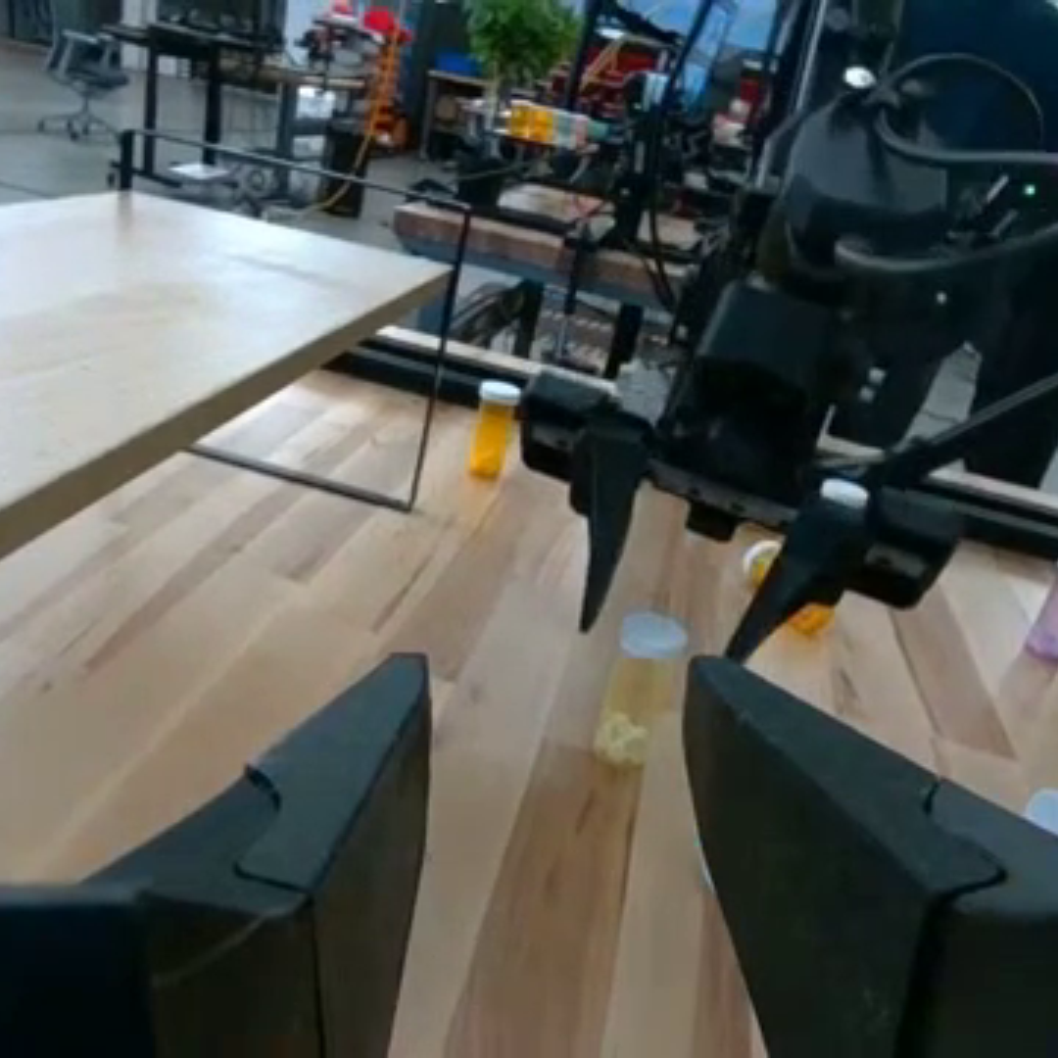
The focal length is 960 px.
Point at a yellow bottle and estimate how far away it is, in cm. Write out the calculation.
Position in the image: (492, 439)
Opposite edges: (485, 477), (501, 382)
Apparent span = sqrt((501 - 485)^2 + (477 - 382)^2) = 96 px
Actual span ≈ 6.4 cm
Depth = focal length * actual span / apparent span = 960 * 6.4 / 96 = 64.0 cm
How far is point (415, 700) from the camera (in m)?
0.091
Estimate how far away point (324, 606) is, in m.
0.453
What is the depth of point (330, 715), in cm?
8.7
